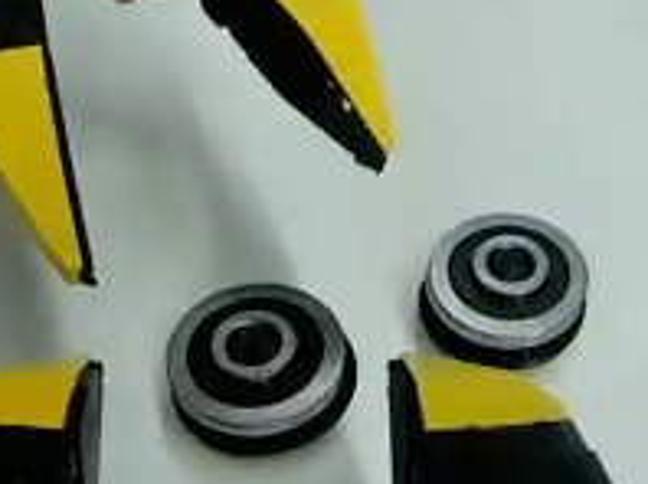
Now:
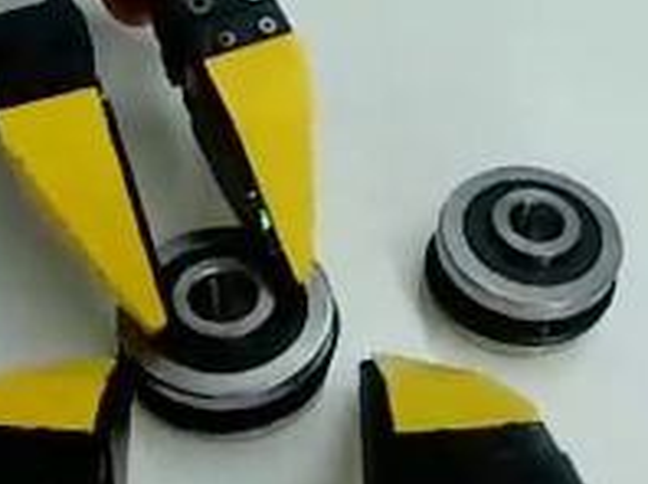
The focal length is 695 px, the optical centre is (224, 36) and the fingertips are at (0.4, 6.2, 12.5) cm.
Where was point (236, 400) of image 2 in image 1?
[266, 427]
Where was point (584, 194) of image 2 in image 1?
[554, 235]
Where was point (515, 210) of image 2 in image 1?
[492, 256]
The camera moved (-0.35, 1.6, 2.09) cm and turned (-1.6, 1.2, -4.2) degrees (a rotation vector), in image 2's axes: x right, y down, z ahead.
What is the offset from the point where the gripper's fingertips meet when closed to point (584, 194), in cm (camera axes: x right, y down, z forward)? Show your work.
In image 1: (554, 235)
Lens distortion: significant, but it mostly cancels in the depth
With the camera's turn undone = (554, 235) rotated by (1.6, -1.2, 4.2) degrees = (519, 235)
Shift in x = 519 - 584 = -65 px
Pixels from centre = 519 - 224 = 295 px
Depth = (focal length * move right - pixels from centre * move ahead) / shift = (695 * (-0.35) - 295 * 2.09) / (-65) = (-243.25 - 616.55) / (-65) = -859.8 / (-65) = 13.2 cm
Right of the camera: about 7.7 cm
Down from the camera: about 3.4 cm
From the fingertips = (right, down, depth) - fingertips = (7.7, 3.4, 13.2) - (0.4, 6.2, 12.5) = (7.3, -2.8, 0.7) cm
Between the fingers? no
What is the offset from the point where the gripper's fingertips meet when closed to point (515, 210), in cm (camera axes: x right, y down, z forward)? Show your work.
In image 1: (492, 256)
Lens distortion: significant, but it mostly cancels in the depth
With the camera's turn undone = (492, 256) rotated by (1.6, -1.2, 4.2) degrees = (457, 251)
Shift in x = 457 - 515 = -58 px
Pixels from centre = 457 - 224 = 233 px
Depth = (focal length * move right - pixels from centre * move ahead) / shift = (695 * (-0.35) - 233 * 2.09) / (-58) = (-243.25 - 486.97) / (-58) = -730.22 / (-58) = 12.6 cm
Right of the camera: about 5.7 cm
Down from the camera: about 3.5 cm
From the fingertips = (right, down, depth) - fingertips = (5.7, 3.5, 12.6) - (0.4, 6.2, 12.5) = (5.3, -2.7, 0.1) cm
Between the fingers? no
